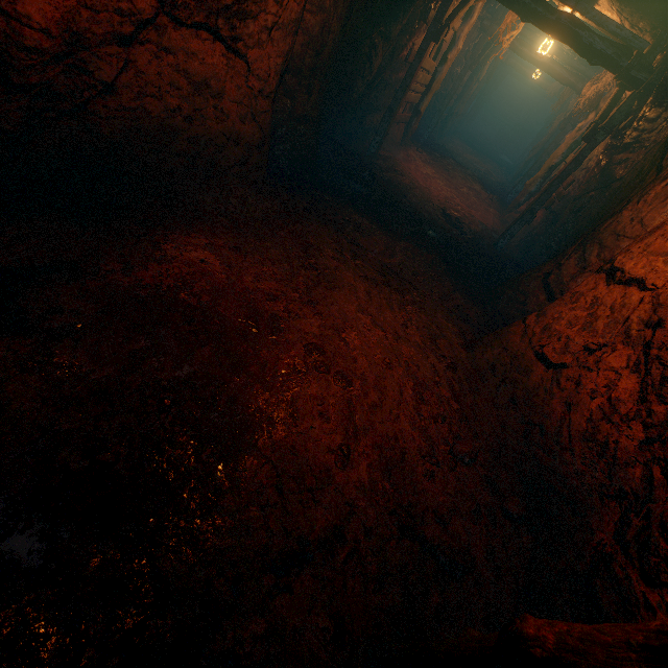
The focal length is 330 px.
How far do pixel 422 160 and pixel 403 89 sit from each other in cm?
373

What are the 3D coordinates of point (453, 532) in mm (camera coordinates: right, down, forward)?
(1040, 1730, 2906)

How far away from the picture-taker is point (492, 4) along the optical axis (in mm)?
11391

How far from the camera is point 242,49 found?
3855mm

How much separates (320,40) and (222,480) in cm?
588

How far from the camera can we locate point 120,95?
3281 millimetres

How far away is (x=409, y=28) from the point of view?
7.10m

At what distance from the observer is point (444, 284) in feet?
19.1

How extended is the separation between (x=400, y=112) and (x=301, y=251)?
8.08 m

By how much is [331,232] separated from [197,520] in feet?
14.2

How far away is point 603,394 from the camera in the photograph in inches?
124

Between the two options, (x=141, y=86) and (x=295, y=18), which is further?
(x=295, y=18)

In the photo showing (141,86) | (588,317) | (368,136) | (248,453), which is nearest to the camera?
(248,453)

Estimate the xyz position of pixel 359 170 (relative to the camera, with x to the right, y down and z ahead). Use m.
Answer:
(0.59, -3.76, 7.70)

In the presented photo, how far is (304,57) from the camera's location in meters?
4.90

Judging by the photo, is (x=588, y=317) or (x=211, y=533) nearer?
(x=211, y=533)

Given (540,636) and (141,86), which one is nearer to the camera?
(540,636)

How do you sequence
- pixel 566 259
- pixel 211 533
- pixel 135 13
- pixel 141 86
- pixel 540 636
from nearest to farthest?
pixel 540 636
pixel 211 533
pixel 135 13
pixel 141 86
pixel 566 259

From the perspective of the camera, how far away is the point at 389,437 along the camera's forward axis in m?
3.12

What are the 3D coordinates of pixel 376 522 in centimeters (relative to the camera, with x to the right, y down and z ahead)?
(33, 145, 257)

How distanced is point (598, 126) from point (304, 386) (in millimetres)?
8345

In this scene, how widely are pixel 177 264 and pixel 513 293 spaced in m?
5.07

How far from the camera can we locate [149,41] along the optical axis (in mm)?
3145
